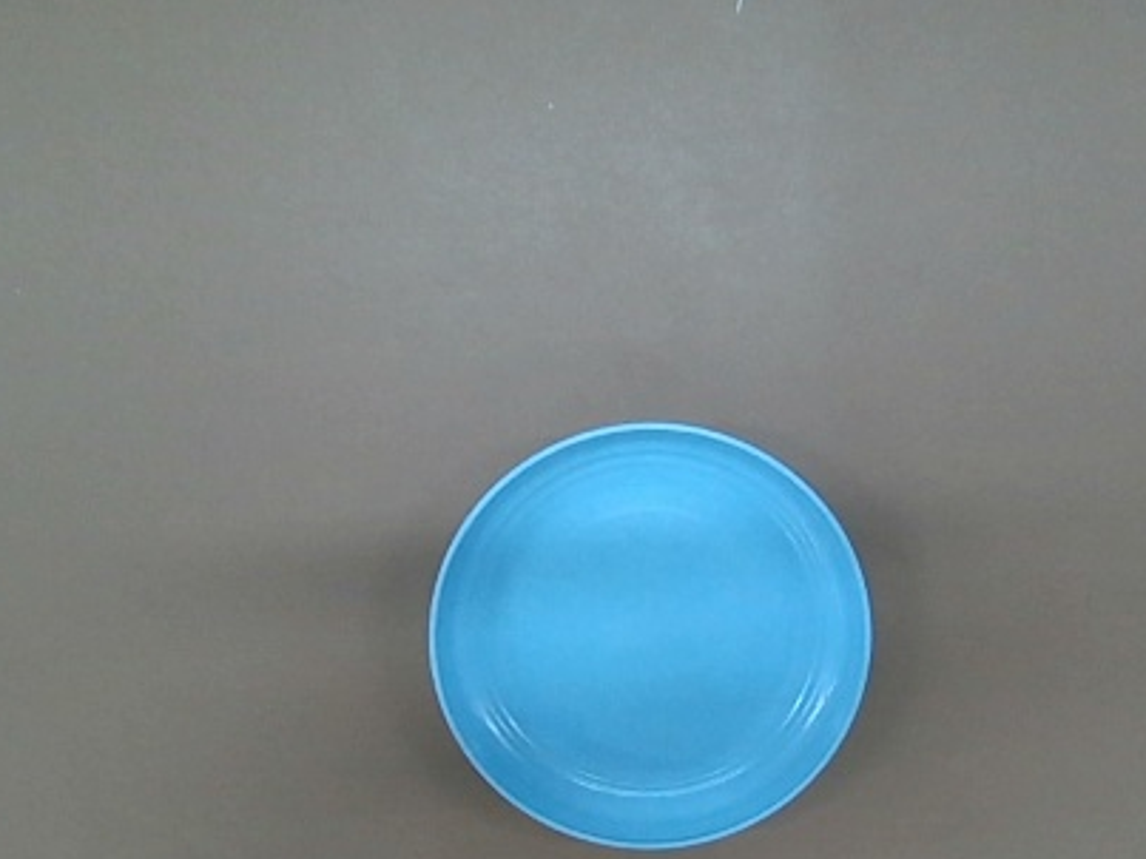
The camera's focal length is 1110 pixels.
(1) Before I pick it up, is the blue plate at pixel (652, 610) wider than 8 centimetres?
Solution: yes
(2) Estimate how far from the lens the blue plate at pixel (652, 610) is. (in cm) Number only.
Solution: 51.0
